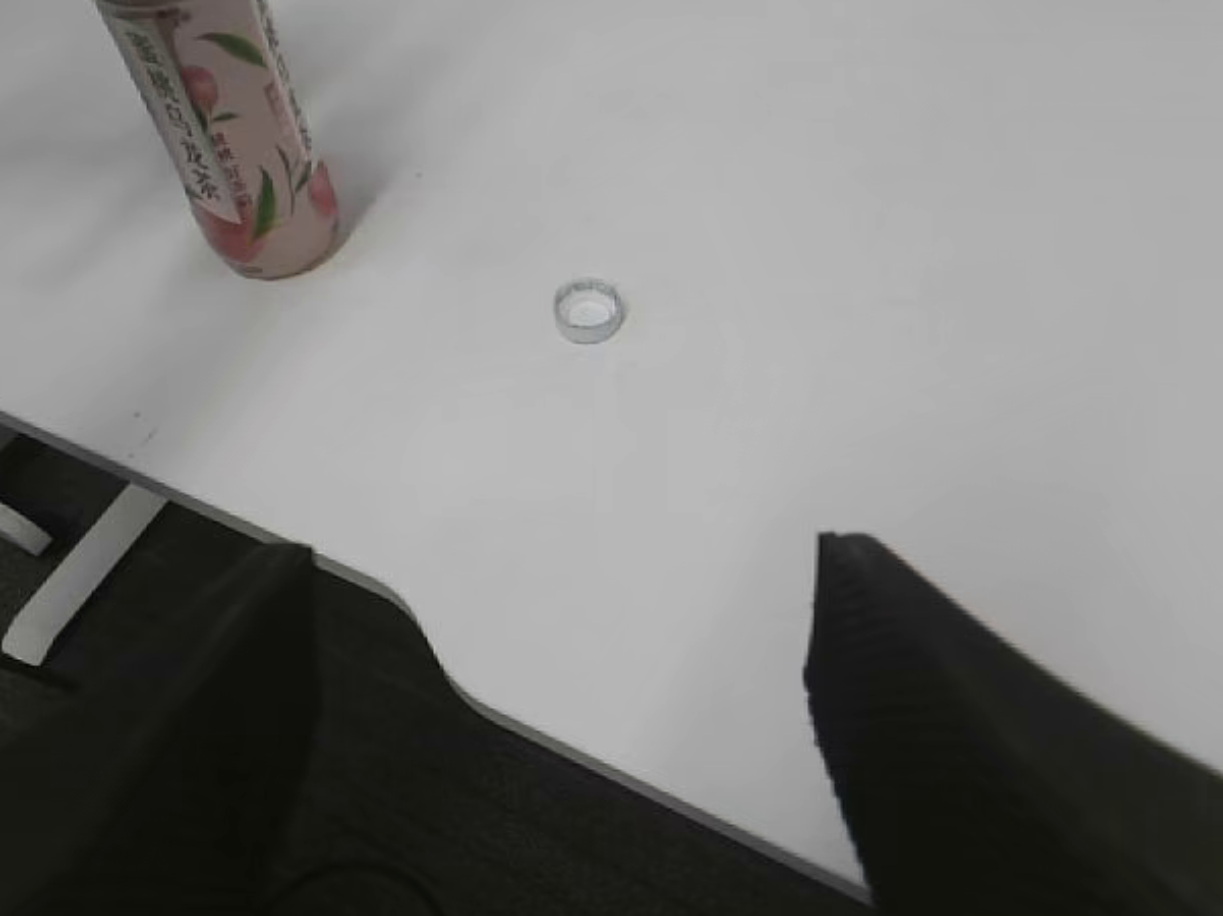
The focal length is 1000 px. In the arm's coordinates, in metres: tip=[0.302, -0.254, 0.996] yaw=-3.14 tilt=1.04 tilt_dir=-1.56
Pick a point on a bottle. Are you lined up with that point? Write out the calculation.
Bottle: pixel (226, 127)
Where the gripper would land if lowered vertically: (568, 914)
Offset right in the image: about -0.128 m
Offset up in the image: about 0.265 m
Image right, in the arm's axes = (cos(yaw), sin(yaw)) = (cos(-3.14), sin(-3.14)) = (-1.000, -0.002)
Image up, in the arm's axes = (-sin(yaw), cos(yaw)) = (0.002, -1.000)
Move = offset right * image right + offset up * image up = -0.128 * (-1.000, -0.002) + 0.265 * (0.002, -1.000) = (0.129, -0.265) m
Target = tip + move = (0.302, -0.254) + (0.129, -0.265) = (0.431, -0.519) m
Length of the move = sqrt(0.129^2 + (-0.265)^2) = 0.295 m
Lined up (within 0.02 m)? 0.295 >= 0.02, so no
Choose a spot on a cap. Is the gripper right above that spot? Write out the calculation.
Cap: pixel (589, 312)
Where the gripper would land if lowered vertically: (568, 914)
Offset right in the image: about 0.013 m
Offset up in the image: about 0.239 m
Image right, in the arm's axes = (cos(yaw), sin(yaw)) = (cos(-3.14), sin(-3.14)) = (-1.000, -0.002)
Image up, in the arm's axes = (-sin(yaw), cos(yaw)) = (0.002, -1.000)
Move = offset right * image right + offset up * image up = 0.013 * (-1.000, -0.002) + 0.239 * (0.002, -1.000) = (-0.013, -0.239) m
Target = tip + move = (0.302, -0.254) + (-0.013, -0.239) = (0.289, -0.493) m
Length of the move = sqrt((-0.013)^2 + (-0.239)^2) = 0.239 m
Lined up (within 0.02 m)? 0.239 >= 0.02, so no
